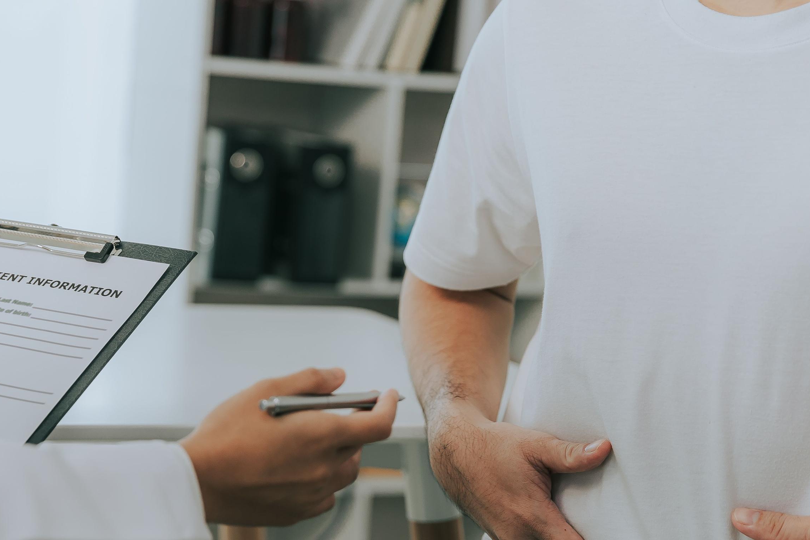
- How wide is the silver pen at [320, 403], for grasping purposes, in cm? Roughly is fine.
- 1 centimetre
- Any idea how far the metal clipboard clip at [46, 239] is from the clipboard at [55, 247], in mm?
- 17 millimetres
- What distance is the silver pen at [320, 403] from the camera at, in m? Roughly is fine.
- 1.49 metres
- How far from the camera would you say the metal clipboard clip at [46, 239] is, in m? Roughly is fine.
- 1.64 metres
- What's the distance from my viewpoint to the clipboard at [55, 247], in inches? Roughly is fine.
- 64 inches
